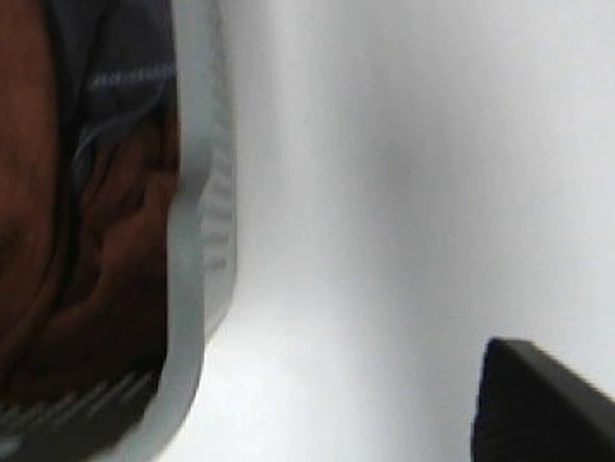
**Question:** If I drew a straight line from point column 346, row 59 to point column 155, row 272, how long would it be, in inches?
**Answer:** Approximately 6in.

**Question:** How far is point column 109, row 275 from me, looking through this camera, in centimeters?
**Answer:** Its depth is about 33cm.

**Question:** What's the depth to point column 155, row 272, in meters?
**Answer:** It's 0.34m away.

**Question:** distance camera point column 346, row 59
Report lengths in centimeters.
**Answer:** It's 42cm away.

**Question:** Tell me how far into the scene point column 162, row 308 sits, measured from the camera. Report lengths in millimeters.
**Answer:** Its depth is about 341mm.

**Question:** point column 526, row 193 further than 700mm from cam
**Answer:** nope

